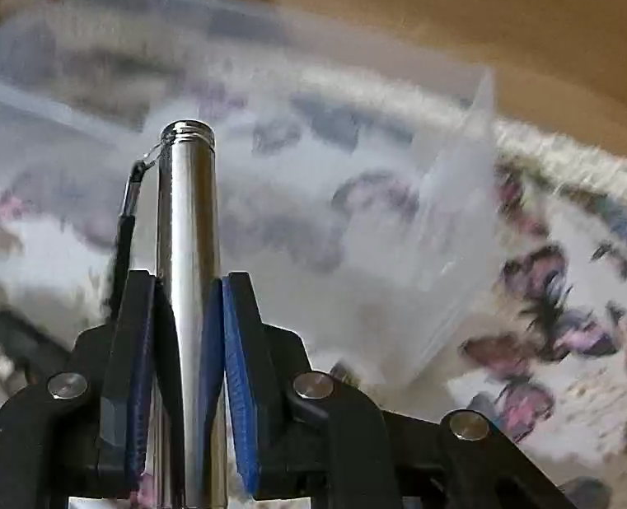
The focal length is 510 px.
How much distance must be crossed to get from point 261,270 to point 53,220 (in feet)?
0.347

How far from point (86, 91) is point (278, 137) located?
137 mm

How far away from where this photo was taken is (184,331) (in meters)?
0.105

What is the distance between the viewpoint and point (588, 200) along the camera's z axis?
33.0cm

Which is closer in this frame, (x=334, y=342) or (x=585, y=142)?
(x=334, y=342)

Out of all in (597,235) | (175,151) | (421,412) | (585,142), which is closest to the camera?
(175,151)

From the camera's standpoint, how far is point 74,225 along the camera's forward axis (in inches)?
8.88

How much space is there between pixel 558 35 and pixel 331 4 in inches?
7.75

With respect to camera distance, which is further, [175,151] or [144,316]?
[175,151]

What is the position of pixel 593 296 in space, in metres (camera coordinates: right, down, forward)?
(0.166, 0.031, 0.266)

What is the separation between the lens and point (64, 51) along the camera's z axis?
0.273m

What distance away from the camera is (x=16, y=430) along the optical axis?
0.193 ft

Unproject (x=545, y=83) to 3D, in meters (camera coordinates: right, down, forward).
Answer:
(0.207, -0.133, 0.390)

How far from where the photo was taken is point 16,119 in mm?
185

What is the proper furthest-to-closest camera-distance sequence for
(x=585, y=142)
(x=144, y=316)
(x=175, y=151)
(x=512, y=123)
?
(x=585, y=142) → (x=512, y=123) → (x=175, y=151) → (x=144, y=316)

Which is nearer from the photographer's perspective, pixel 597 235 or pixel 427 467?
pixel 427 467

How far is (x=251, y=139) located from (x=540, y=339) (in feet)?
0.673

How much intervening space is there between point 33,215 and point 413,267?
195mm

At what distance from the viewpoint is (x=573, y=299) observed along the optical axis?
0.860ft

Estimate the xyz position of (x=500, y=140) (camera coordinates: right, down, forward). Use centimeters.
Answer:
(14.1, -7.6, 35.1)

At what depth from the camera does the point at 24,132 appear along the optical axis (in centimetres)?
18.9

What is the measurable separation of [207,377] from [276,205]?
152 mm

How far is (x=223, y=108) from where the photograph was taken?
32.5 cm
